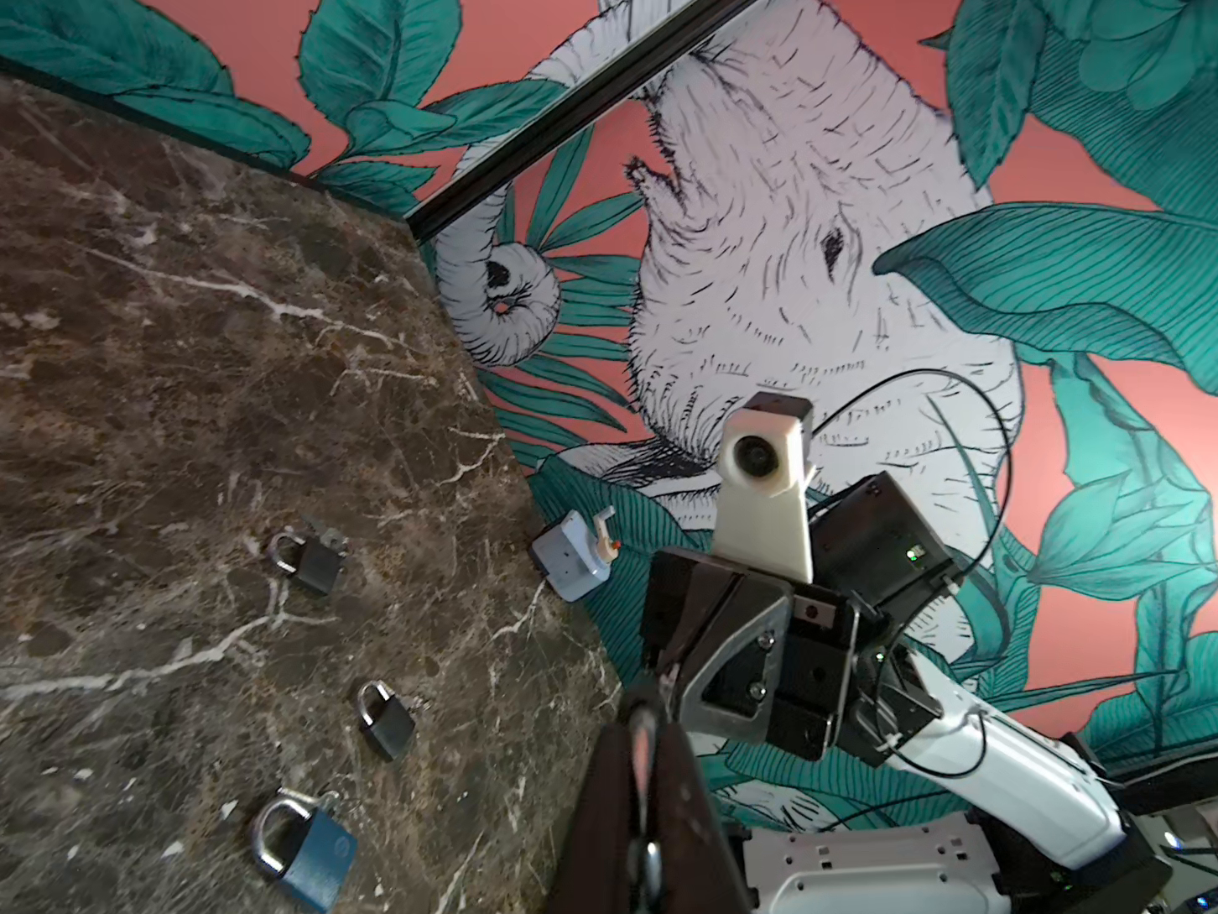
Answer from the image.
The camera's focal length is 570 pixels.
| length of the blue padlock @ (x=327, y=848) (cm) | 6 |
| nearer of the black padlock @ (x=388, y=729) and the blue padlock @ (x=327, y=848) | blue padlock |
